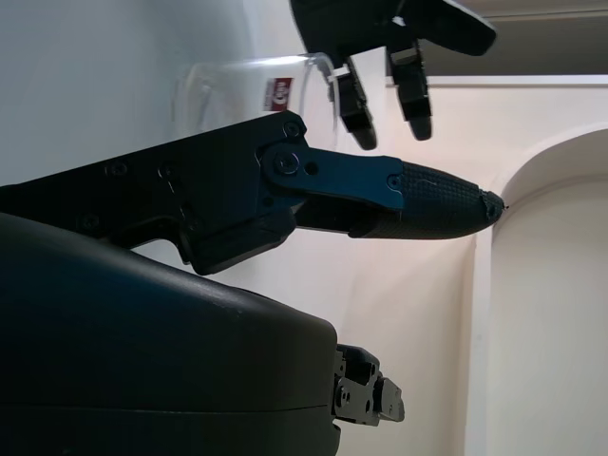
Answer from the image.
Q: In three-dimensional space, how far apart are the spot at pixel x=191, y=101 and the spot at pixel x=355, y=129 (centimetres)? Round it.
A: 17 centimetres
Q: Estimate the real-world distance between the spot at pixel x=202, y=66 and the spot at pixel x=354, y=99. Give it in centimetres. Round it.
A: 14 centimetres
Q: Distance of the spot at pixel x=354, y=99 from the lens (centimetres)? Round it.
A: 31 centimetres
